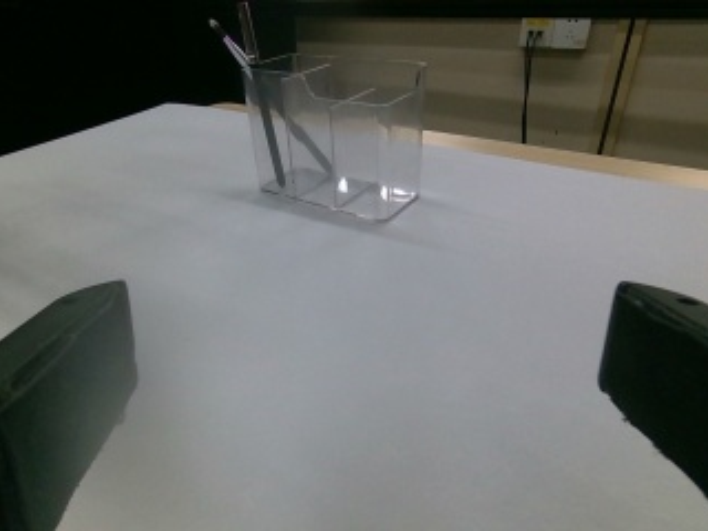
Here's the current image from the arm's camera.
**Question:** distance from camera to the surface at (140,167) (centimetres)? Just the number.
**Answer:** 46.9

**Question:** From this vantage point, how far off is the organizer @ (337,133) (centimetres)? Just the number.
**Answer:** 33.0

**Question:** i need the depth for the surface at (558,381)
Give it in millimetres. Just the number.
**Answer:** 219

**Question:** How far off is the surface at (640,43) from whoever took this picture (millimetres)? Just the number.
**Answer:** 1240

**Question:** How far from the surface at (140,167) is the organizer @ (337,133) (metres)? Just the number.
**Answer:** 0.246

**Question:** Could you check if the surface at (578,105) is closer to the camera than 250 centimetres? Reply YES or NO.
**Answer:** YES

